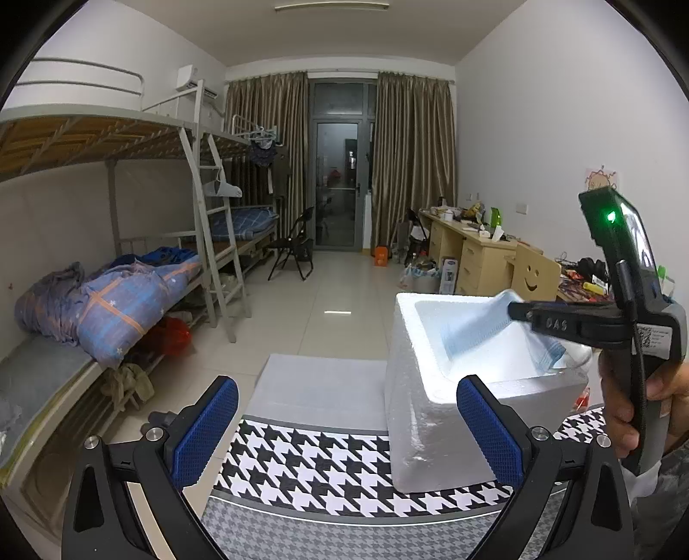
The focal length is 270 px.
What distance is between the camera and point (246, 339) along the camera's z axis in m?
1.787

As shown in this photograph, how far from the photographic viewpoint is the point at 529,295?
105.5 centimetres

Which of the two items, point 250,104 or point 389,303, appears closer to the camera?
point 389,303

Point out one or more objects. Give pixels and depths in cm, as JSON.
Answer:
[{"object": "white foam box", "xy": [431, 414], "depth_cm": 16.8}, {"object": "mask", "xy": [487, 332], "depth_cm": 26.4}, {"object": "houndstooth-patterned table", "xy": [310, 470], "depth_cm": 26.0}, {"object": "flat white foam lid", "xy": [319, 386], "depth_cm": 39.4}]

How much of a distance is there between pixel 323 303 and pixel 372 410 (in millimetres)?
2025

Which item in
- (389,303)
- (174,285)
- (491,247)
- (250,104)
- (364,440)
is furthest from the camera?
(250,104)

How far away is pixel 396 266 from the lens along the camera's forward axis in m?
3.367

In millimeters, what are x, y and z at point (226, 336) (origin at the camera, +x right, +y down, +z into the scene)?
(-885, 268, 1810)

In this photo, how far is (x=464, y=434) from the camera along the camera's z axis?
0.176 meters

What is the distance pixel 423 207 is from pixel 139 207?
3.510 metres

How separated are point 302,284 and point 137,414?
2042 mm

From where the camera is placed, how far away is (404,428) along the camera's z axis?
0.225 meters

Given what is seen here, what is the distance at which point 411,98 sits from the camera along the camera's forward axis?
9.312ft

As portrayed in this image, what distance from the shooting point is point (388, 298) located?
8.233 ft

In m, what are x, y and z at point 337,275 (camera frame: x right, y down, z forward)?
(-0.100, -0.287, 3.052)

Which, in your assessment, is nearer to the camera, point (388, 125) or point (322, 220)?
point (388, 125)

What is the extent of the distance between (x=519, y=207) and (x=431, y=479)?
2.406m

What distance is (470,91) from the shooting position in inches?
93.14
